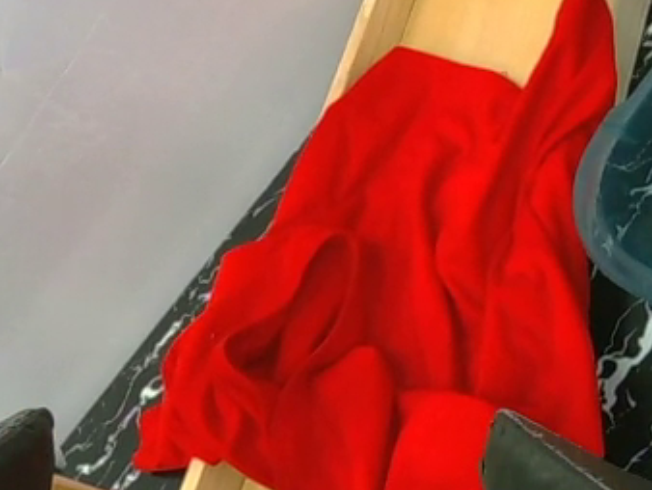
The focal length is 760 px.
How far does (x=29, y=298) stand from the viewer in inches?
27.58

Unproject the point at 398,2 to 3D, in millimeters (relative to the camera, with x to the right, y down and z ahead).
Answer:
(64, -219, 723)

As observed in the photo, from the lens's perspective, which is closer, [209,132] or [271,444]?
[271,444]

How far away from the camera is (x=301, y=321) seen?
0.548 m

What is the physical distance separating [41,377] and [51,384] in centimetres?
1.4

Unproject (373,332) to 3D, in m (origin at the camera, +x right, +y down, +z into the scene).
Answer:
(0.034, 0.064, 0.548)

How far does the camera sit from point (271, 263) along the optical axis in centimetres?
57.3

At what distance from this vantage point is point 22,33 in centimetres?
60.7

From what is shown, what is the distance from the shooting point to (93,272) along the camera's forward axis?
2.367ft

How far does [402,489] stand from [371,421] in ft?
0.201

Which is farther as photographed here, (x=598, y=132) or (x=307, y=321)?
(x=307, y=321)

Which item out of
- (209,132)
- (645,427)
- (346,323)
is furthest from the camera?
(209,132)

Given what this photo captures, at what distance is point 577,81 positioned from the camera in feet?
1.634

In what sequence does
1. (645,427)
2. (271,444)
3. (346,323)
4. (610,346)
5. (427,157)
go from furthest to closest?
1. (427,157)
2. (346,323)
3. (271,444)
4. (610,346)
5. (645,427)

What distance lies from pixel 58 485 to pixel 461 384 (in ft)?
0.842

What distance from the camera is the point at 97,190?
0.690 metres

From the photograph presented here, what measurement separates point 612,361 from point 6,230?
1.668ft

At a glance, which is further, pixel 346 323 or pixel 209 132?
pixel 209 132

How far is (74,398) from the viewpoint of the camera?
769 mm

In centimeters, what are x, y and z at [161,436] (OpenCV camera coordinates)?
(-14.3, 16.6, 63.4)

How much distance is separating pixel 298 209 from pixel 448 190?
122mm

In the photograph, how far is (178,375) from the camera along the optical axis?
1.836 feet

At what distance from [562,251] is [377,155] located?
0.732 feet
